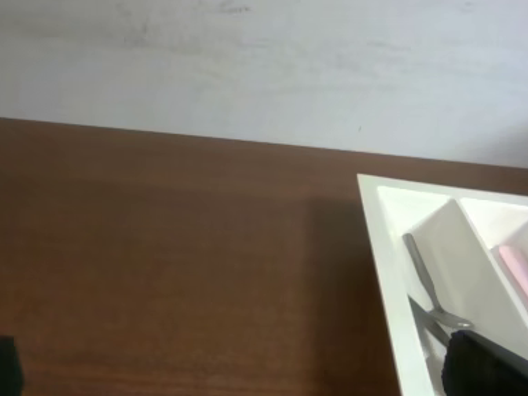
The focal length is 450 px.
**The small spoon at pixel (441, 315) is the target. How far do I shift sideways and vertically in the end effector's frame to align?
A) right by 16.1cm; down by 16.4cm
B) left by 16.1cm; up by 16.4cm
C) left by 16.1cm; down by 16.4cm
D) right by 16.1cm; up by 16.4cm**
A)

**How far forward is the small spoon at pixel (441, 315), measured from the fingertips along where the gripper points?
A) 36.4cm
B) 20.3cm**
B)

